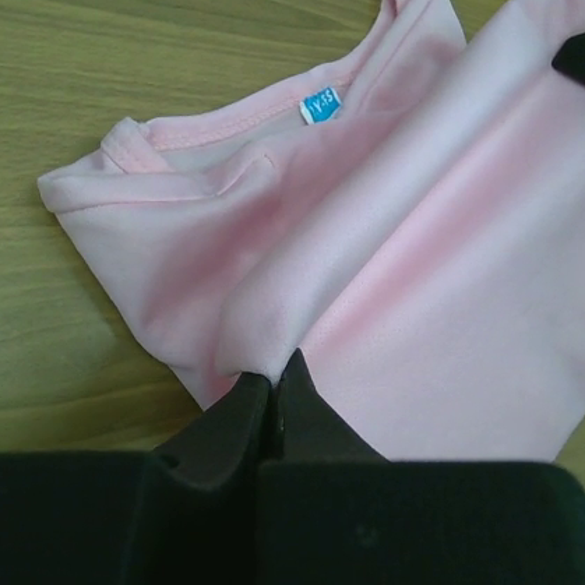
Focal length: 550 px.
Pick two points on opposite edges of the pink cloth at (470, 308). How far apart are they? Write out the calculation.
True size ≈ 19.1 cm
Edge pixels: (313, 70), (561, 445)
Size in the image = √((561 - 313)² + (445 - 70)²) = 450 px
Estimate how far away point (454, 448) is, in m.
0.180
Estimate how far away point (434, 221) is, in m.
0.173
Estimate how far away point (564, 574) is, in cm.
2.9
